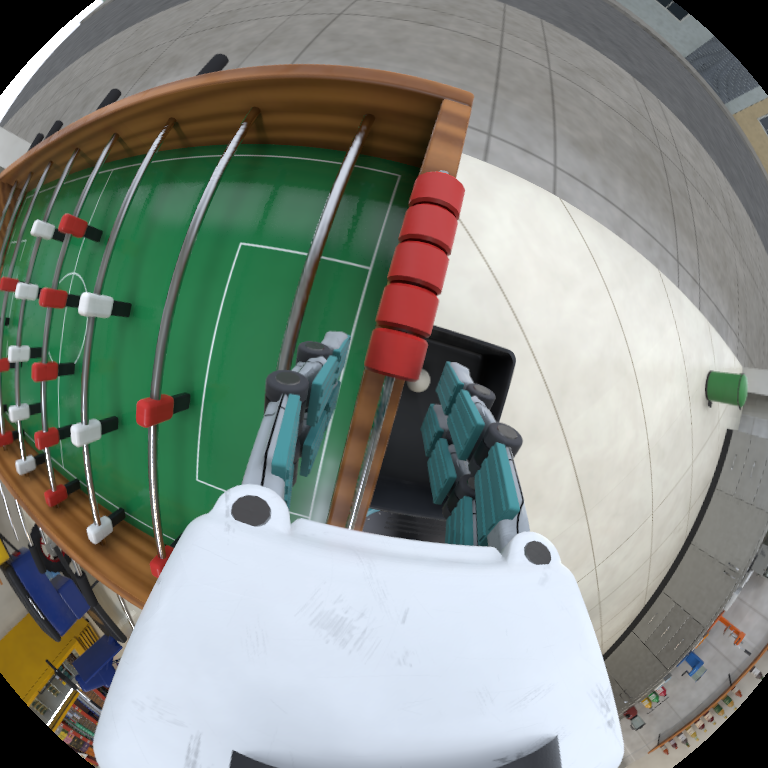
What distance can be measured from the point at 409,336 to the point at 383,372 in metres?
0.024

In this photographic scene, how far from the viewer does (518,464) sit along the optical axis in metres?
1.192

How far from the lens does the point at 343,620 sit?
0.032 metres

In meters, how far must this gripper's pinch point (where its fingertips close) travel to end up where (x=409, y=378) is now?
0.020

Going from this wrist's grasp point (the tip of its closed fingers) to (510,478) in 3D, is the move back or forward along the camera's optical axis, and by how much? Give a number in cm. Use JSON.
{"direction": "back", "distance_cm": 7.1}

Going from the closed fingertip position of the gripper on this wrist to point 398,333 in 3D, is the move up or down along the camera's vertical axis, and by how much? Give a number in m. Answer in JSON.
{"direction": "up", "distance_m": 0.036}

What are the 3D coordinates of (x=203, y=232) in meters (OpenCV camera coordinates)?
(-0.252, -0.212, 0.311)

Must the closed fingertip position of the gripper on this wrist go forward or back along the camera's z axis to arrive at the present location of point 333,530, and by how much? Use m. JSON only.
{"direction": "back", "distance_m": 0.097}

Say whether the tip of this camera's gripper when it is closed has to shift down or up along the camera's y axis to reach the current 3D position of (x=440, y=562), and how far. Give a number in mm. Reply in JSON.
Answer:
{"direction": "down", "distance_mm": 25}

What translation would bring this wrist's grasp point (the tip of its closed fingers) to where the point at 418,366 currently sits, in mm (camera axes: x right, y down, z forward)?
(17, -19, 12)

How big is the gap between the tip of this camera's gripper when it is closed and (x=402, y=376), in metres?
0.017

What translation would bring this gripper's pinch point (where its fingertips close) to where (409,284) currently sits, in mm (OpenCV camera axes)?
(13, -67, 11)

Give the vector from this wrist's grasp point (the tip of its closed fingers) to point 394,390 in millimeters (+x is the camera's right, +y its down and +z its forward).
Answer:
(6, -5, 60)

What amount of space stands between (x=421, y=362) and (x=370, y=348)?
0.098 ft

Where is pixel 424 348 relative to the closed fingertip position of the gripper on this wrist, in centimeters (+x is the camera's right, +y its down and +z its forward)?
(2.1, -2.9, 1.3)

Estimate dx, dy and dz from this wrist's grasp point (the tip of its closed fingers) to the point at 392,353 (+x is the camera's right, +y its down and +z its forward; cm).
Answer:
(0.3, -2.6, 0.5)

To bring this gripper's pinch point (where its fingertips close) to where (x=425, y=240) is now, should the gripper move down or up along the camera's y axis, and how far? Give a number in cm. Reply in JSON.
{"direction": "up", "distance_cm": 9.1}

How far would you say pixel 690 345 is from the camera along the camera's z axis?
1.215 meters

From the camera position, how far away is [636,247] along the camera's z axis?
1.116m

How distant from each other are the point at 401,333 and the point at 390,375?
23mm
